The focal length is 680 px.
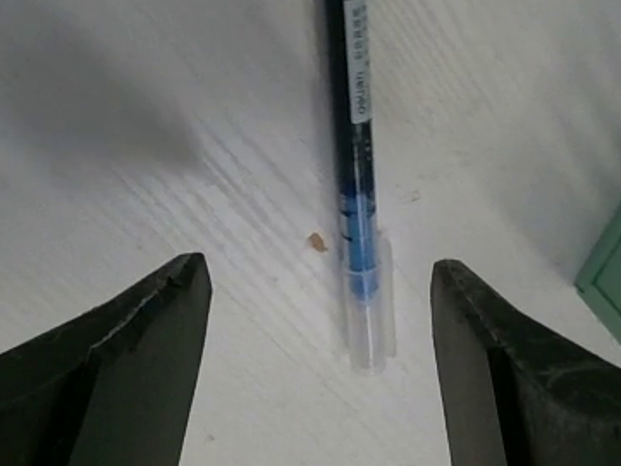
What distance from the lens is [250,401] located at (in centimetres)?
22.0

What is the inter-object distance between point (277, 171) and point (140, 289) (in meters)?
0.065

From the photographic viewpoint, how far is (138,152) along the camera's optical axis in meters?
0.168

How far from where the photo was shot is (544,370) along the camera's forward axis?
0.083 m

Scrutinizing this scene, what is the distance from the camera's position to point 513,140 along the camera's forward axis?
7.23 inches

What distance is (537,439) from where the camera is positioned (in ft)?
0.222

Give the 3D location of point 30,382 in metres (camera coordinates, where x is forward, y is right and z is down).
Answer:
(0.081, -0.033, 0.017)

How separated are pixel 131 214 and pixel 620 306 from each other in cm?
14.2

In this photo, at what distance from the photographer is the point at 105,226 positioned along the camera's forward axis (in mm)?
177

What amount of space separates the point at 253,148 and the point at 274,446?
0.111 meters

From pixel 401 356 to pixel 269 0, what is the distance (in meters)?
0.122

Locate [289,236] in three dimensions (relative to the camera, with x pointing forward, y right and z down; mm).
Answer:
(189, -6, 1)

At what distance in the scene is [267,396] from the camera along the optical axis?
219 millimetres

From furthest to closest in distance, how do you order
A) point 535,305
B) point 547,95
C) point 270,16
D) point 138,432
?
point 535,305
point 547,95
point 270,16
point 138,432

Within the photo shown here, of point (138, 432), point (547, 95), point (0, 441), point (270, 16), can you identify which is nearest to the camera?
point (0, 441)

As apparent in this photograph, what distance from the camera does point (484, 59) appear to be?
6.66 inches

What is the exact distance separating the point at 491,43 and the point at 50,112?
10.9 centimetres

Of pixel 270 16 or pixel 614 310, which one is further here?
pixel 614 310

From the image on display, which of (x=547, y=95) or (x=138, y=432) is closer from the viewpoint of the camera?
(x=138, y=432)

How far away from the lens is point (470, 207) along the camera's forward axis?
0.194 meters

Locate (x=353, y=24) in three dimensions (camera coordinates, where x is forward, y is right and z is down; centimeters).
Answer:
(15.2, 1.0, -4.8)

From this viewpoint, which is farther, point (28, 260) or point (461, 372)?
point (28, 260)

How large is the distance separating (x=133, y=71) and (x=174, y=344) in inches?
2.70
